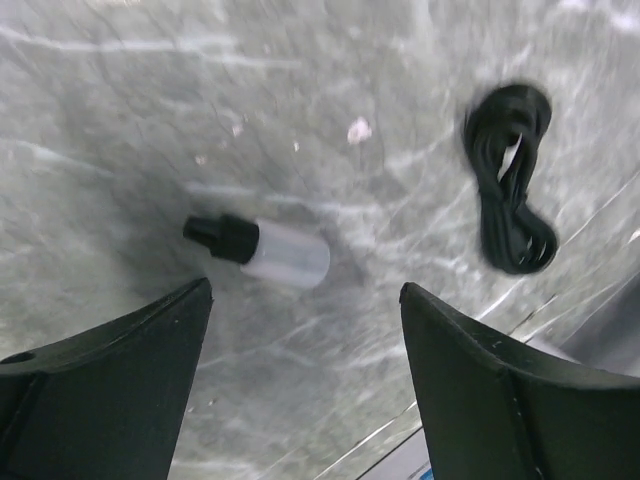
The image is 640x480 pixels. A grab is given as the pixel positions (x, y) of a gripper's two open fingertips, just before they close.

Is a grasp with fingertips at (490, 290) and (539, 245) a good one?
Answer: No

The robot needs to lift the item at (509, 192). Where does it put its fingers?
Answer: [[439, 187], [547, 92]]

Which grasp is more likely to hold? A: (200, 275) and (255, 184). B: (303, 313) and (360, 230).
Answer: A

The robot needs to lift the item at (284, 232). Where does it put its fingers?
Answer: [[224, 312], [277, 169]]

